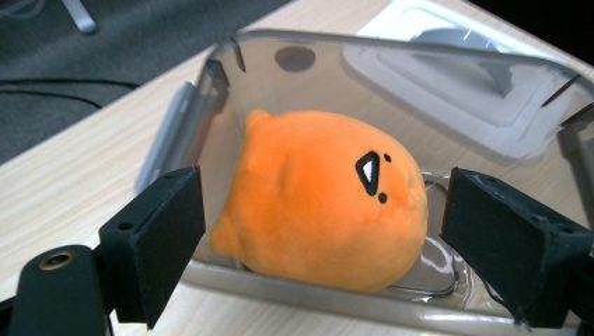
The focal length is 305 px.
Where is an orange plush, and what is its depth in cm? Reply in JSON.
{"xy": [325, 200], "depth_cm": 16.7}
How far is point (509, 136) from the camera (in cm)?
31.5
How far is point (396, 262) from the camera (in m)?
0.173
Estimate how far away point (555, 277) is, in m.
0.063
